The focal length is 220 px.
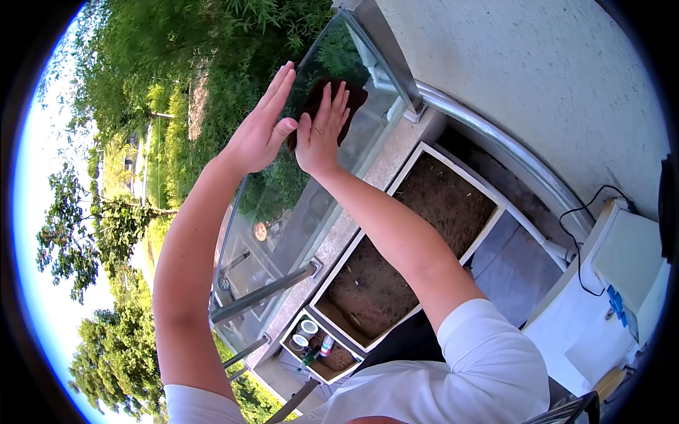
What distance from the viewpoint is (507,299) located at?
97.2cm

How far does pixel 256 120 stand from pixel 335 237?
2.488 ft

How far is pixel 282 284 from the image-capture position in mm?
840

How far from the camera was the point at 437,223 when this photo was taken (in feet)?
2.937

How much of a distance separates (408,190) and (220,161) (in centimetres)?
83.8

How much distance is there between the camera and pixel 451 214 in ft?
2.875

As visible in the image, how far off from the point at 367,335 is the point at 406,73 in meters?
1.264

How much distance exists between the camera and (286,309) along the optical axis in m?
1.190

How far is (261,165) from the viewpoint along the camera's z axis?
29.1 cm

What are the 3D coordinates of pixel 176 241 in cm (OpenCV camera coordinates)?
(-21.7, 4.0, 21.4)

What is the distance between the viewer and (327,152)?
0.375 m

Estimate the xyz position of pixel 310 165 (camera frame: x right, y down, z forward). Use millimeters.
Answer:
(-60, -77, 368)

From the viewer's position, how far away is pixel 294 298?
1.138 m

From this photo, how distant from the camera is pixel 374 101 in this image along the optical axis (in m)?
1.359

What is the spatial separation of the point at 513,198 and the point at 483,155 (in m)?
0.304

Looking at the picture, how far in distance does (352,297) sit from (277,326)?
0.598m

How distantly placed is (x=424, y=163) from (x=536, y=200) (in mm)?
781

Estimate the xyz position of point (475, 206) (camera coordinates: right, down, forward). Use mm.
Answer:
(557, -14, 811)
